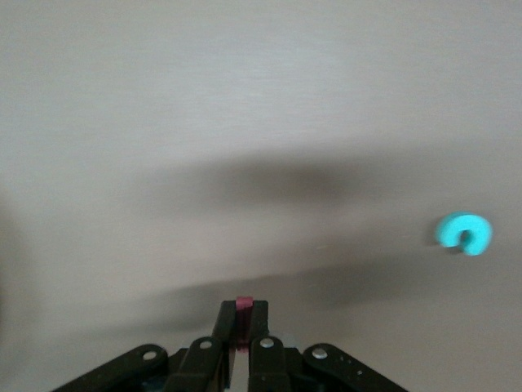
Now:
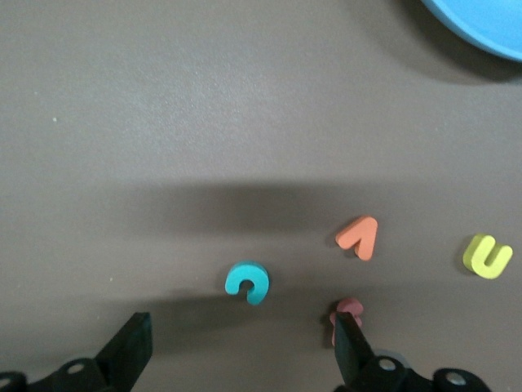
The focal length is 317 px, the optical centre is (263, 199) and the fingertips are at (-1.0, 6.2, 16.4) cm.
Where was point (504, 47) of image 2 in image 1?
out of view
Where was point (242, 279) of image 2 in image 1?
[462, 230]
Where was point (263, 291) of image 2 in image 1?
[487, 239]
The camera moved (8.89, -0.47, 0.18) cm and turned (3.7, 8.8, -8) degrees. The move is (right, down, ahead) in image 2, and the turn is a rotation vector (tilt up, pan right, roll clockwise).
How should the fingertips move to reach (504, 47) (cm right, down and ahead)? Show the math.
Match in image 1: out of view, so can't triangulate
Estimated depth ≈ 16.5 cm
Right of the camera ≈ 12.7 cm
Down from the camera ≈ -8.0 cm
Offset = (right, down, depth) − fingertips = (12.7, -8.0, 16.5) − (-1.0, 6.2, 16.4) = (13.7, -14.2, 0.1) cm
Between the fingers? no
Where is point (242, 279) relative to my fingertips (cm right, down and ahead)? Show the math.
Match in image 1: (462, 230)
Lens distortion: small
With the camera's turn undone = (462, 230) rotated by (-3.7, -8.8, 8) degrees = (394, 270)
Disparity in x = 394 − 242 = 152 px
Pixels from centre = 394 − 263 = 131 px
Depth = (focal length × move right − pixels from centre × move ahead) ÷ disparity = (317 × 8.89 − 131 × 0.18) ÷ 152 = (2818.13 − 23.58) ÷ 152 = 2794.55 ÷ 152 = 18.4 cm
Right of the camera = (x − centre x) × depth ÷ focal length = (242 − 263) × 18.4 ÷ 317 = -1.2 cm
Down from the camera = (y − centre y) × depth ÷ focal length = (279 − 199) × 18.4 ÷ 317 = 4.6 cm
Offset = (right, down, depth) − fingertips = (-1.2, 4.6, 18.4) − (-1.0, 6.2, 16.4) = (-0.2, -1.6, 2.0) cm
Between the fingers? no
